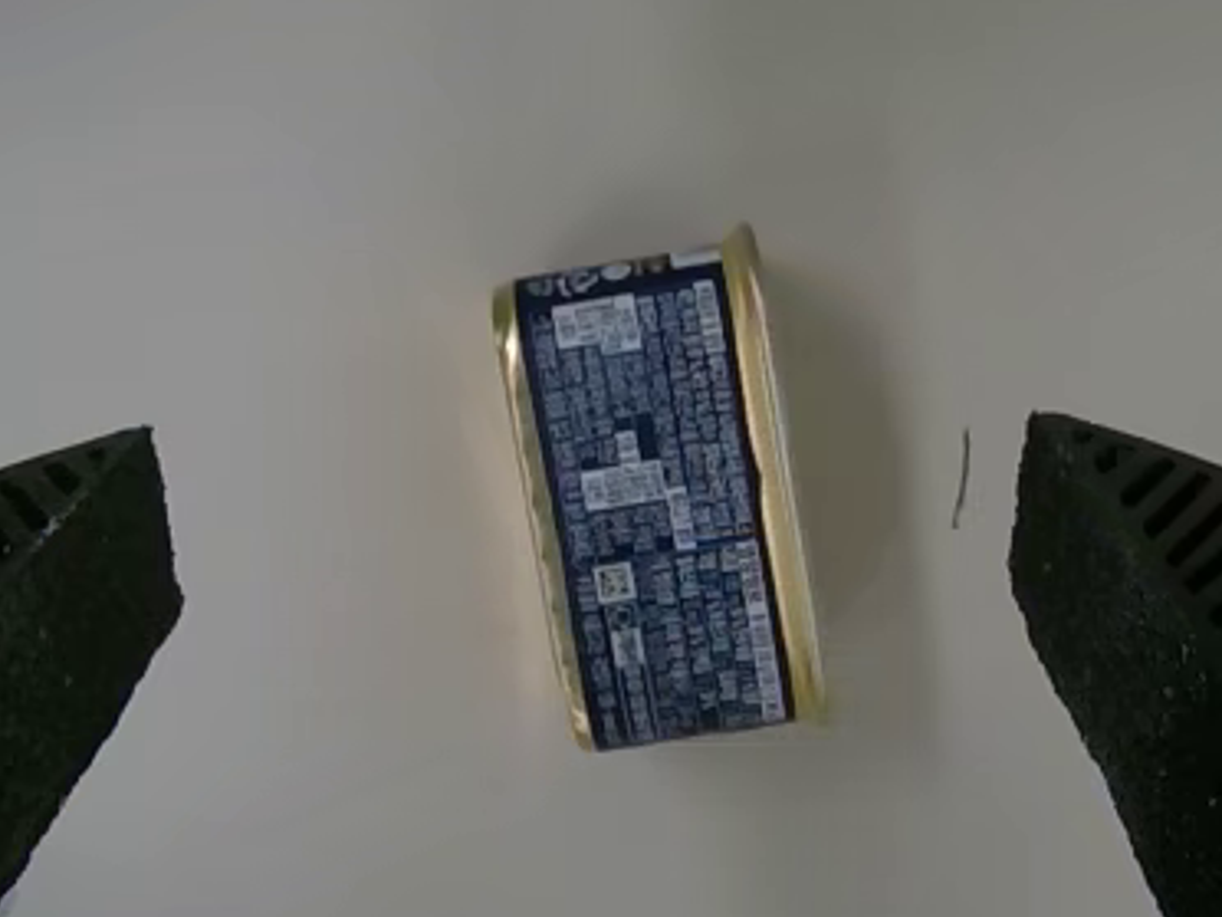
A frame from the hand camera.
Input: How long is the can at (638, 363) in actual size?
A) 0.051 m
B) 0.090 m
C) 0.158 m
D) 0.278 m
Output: B
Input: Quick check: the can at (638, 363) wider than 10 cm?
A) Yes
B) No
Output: B
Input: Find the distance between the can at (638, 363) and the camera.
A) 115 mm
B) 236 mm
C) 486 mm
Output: B
